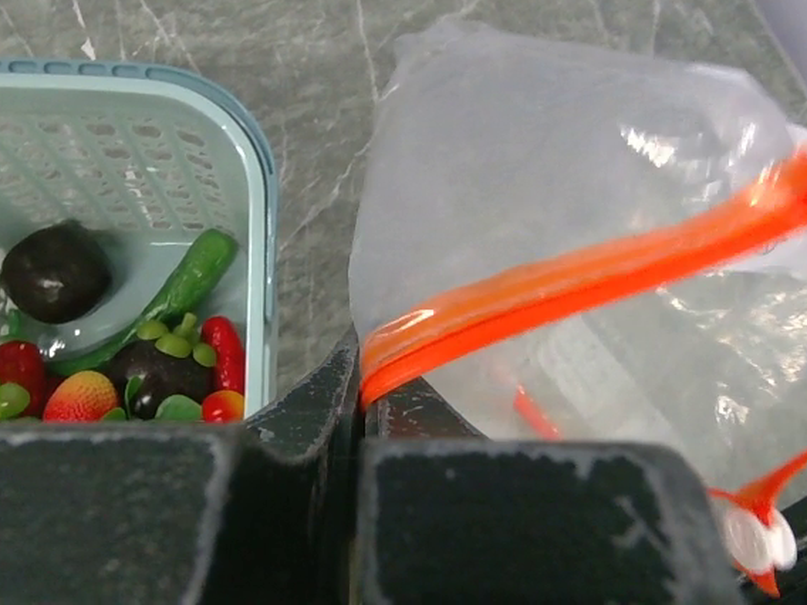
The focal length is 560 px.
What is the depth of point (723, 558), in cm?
3.1
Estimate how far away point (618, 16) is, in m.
0.519
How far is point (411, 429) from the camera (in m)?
0.088
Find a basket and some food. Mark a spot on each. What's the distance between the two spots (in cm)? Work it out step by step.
Basket: at (145, 154), depth ≈ 29.9 cm
Food: at (56, 277), depth ≈ 33.4 cm
Difference across the image ≈ 9.8 cm
Depth difference = 33.4 − 29.9 = 3.5 cm
Straight-line distance = √(difference across the image² + depth difference²) = √(9.8² + 3.5²) = 10.4 cm
